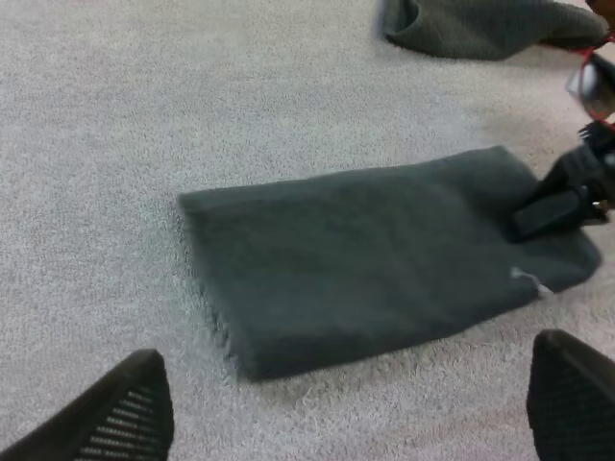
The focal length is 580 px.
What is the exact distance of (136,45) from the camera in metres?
0.398

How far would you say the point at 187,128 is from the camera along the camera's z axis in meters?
0.377

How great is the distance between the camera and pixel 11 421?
266mm

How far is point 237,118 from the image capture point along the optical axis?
0.393 meters

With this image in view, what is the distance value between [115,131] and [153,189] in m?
0.047

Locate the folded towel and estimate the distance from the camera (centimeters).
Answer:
[375, 260], 37.4 centimeters

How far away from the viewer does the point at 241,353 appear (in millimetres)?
314

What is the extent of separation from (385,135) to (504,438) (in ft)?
0.709

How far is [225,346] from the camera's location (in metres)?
0.314

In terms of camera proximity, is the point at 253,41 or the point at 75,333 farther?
the point at 253,41

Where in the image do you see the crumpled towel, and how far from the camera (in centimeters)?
[479, 25], 53.4 centimeters

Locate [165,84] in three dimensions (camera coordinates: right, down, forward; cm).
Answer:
(-10.1, -10.3, 38.9)

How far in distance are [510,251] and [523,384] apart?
0.318 ft

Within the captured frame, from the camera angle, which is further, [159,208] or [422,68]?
[422,68]

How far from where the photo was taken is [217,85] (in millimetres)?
401

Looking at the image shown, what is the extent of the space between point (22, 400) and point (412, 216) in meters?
0.254

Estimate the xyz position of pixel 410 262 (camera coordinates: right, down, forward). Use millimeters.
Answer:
(60, 14, 380)

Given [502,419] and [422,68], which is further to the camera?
[422,68]

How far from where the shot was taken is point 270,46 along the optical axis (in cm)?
43.5
